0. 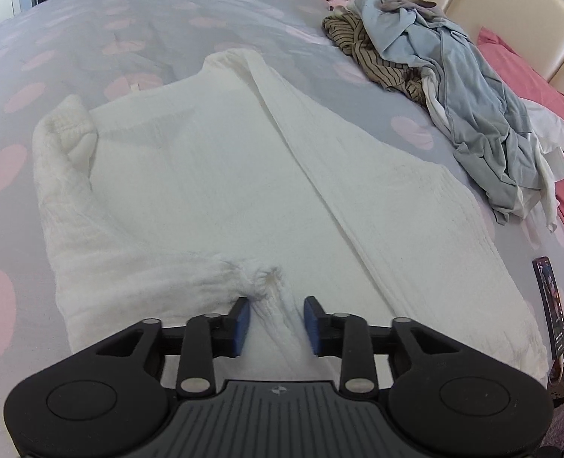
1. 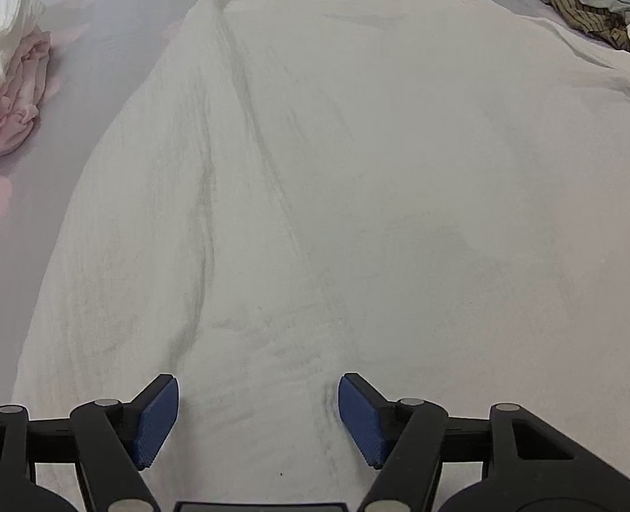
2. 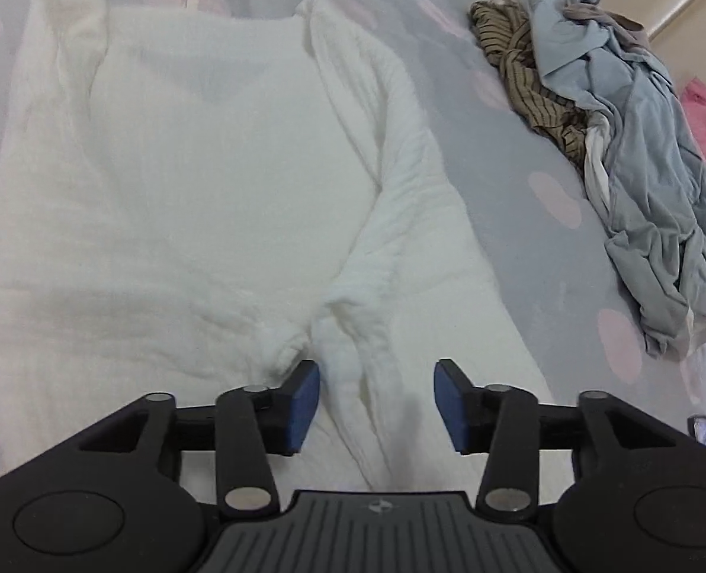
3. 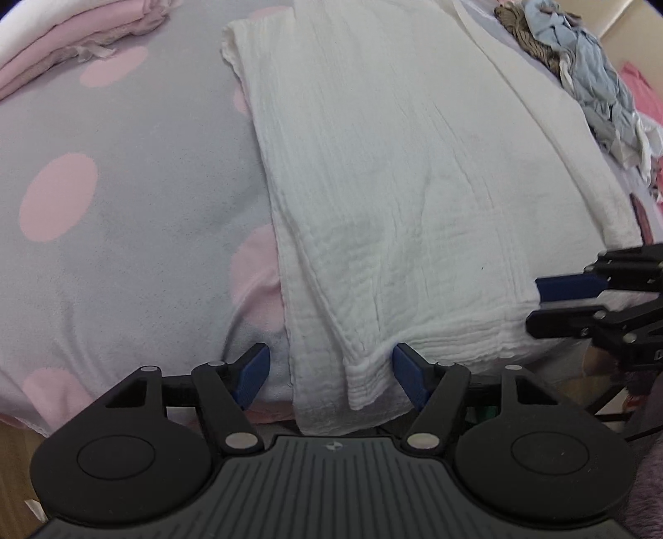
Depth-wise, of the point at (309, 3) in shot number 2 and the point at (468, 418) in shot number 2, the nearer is the point at (468, 418) in shot number 2.
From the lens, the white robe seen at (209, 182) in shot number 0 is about 21.2 cm away.
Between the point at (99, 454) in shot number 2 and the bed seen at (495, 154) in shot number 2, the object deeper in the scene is the bed seen at (495, 154) in shot number 2.
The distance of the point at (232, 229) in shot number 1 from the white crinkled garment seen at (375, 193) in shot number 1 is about 8.2 cm.
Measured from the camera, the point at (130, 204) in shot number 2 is 17.3 cm away.
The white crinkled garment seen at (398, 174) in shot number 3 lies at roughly 19.3 cm from the camera.
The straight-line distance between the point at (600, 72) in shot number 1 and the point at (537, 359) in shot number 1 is 40.4 cm.
